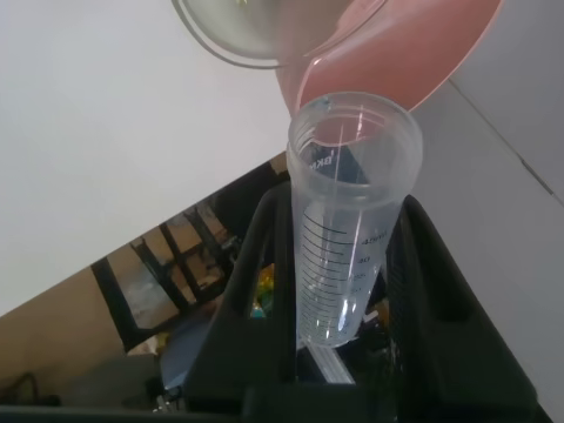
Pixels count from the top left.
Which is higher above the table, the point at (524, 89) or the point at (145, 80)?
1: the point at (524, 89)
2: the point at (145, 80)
1
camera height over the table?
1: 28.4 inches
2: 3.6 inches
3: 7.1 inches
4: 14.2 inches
3
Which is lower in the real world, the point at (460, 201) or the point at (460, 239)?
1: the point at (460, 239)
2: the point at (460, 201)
2
